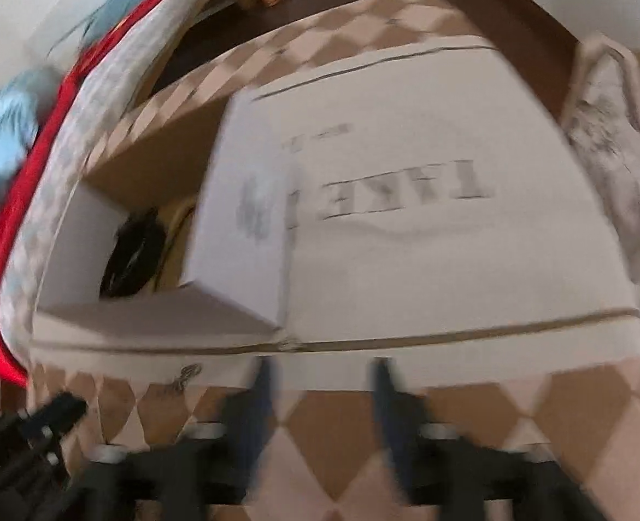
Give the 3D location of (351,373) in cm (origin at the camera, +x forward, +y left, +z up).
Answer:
(15.7, -1.5, -5.5)

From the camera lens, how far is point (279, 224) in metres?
0.195

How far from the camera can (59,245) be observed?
8.24 inches

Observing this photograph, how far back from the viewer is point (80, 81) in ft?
2.080

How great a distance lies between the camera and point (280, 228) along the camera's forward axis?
7.64 inches

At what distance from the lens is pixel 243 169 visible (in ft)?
0.540

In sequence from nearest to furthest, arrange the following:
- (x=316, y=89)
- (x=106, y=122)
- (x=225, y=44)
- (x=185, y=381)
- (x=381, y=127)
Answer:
(x=185, y=381) < (x=381, y=127) < (x=316, y=89) < (x=106, y=122) < (x=225, y=44)

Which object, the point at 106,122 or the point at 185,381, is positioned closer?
the point at 185,381

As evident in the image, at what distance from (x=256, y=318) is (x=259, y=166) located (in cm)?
8.3

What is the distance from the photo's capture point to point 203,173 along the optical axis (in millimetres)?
236

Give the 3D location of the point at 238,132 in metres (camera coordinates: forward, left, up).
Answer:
(0.164, 0.042, 0.067)

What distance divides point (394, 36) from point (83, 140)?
598mm

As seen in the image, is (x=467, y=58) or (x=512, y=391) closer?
(x=512, y=391)

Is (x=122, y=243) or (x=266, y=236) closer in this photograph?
(x=266, y=236)

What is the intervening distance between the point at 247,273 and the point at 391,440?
105 millimetres

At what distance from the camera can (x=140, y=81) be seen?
672mm

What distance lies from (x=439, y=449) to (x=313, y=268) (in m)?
0.134

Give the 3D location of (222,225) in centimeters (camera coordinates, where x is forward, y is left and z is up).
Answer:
(14.3, 4.3, 1.5)

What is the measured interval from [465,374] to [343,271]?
83 mm

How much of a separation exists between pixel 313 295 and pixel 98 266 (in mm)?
197

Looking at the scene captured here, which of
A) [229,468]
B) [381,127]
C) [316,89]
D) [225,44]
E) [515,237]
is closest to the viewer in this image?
[229,468]

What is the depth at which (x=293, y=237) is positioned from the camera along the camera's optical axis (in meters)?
0.203

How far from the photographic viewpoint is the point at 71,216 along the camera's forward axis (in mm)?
221
